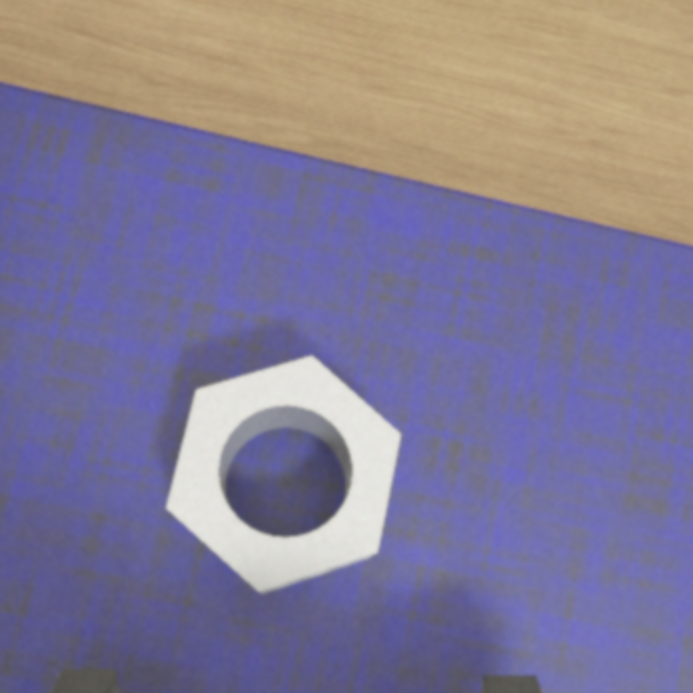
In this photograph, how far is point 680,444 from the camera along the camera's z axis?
15.6cm

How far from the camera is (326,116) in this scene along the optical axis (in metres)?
1.101

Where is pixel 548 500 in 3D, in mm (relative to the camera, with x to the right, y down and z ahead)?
(35, 27, 151)

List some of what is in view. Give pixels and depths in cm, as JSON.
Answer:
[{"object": "nut", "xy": [256, 414], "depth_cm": 13.7}]

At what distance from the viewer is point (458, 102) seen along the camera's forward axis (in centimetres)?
112.0

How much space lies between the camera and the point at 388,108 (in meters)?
1.110

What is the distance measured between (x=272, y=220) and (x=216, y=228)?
10mm

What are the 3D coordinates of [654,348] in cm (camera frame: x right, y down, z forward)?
(5.7, 0.0, 16.1)

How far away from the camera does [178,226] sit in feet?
0.530

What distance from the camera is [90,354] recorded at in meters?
0.154

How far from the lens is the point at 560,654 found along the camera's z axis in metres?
0.144

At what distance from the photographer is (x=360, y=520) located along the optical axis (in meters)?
0.131
